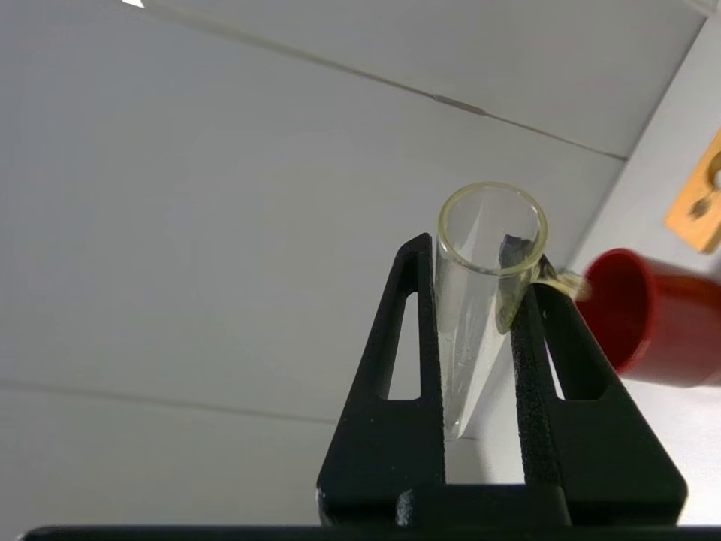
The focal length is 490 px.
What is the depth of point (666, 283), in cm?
28.0
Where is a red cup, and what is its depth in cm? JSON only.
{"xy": [663, 322], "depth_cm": 27.1}
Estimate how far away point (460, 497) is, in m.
0.061
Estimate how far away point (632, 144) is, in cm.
46.0
